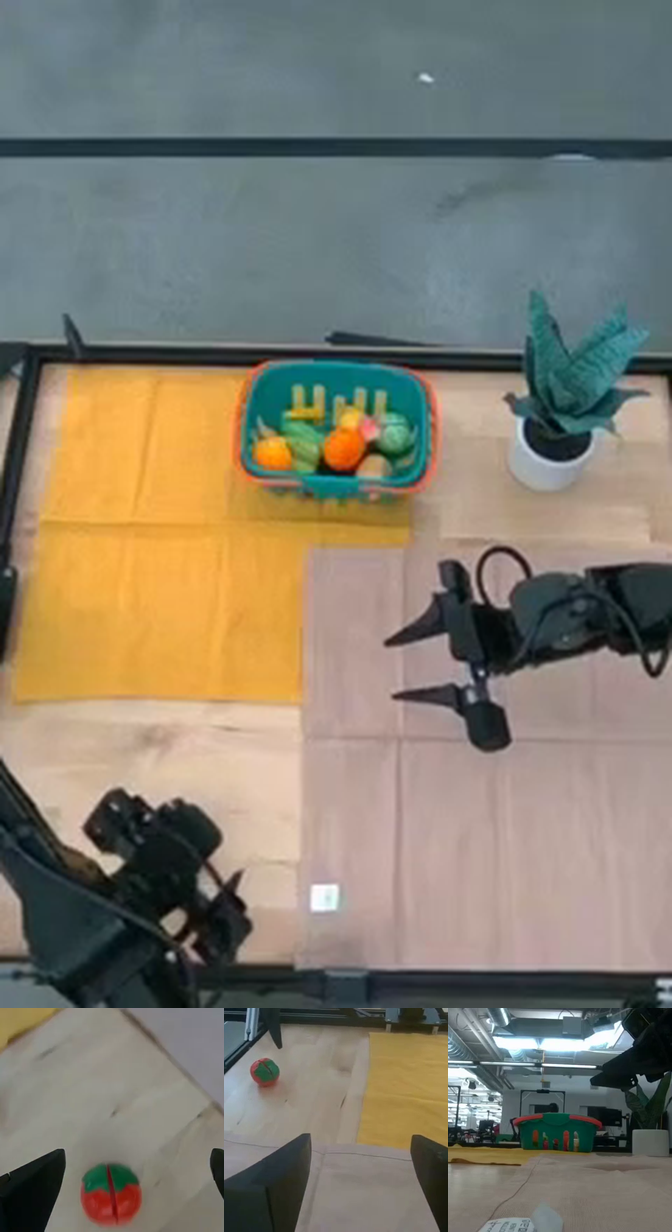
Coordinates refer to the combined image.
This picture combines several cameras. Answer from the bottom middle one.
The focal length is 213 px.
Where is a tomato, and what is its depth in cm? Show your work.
Position in the image: (263, 1071)
Edges: (255, 1082), (275, 1062)
Size in the image = √((275 − 255)² + (1082 − 1062)²) = 28 px
Physical size ≈ 4.3 cm
Depth = focal length × physical size / size in the image = 213 × 4.3 / 28 = 32.7 cm
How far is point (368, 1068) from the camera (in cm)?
38.6
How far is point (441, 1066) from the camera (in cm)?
38.1
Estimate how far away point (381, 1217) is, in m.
0.205
